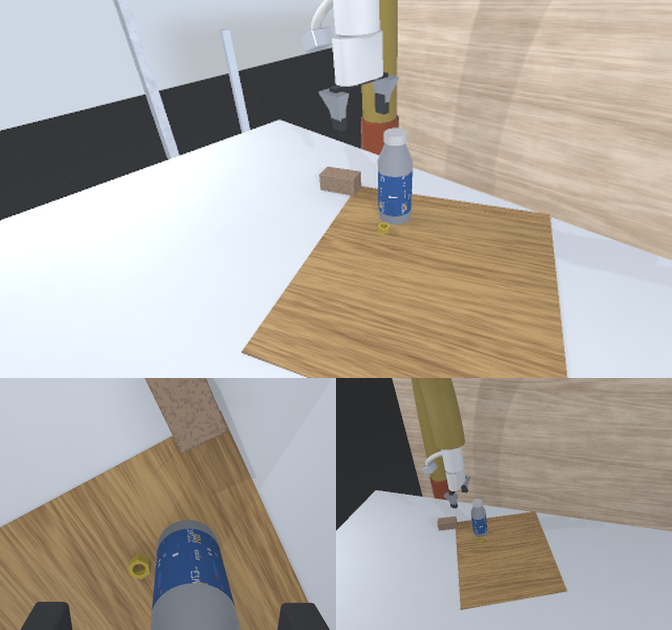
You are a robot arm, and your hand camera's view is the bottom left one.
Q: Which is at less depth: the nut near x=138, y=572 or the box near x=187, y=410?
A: The box is closer to the camera.
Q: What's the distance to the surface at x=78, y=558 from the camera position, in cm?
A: About 26.7 cm from the camera.
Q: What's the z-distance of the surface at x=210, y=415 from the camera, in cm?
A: Maybe 19.1 cm.
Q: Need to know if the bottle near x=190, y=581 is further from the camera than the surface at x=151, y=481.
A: no
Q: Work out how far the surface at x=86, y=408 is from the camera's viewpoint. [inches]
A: About 8.8 in.
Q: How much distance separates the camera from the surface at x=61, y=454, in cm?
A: About 23.5 cm.
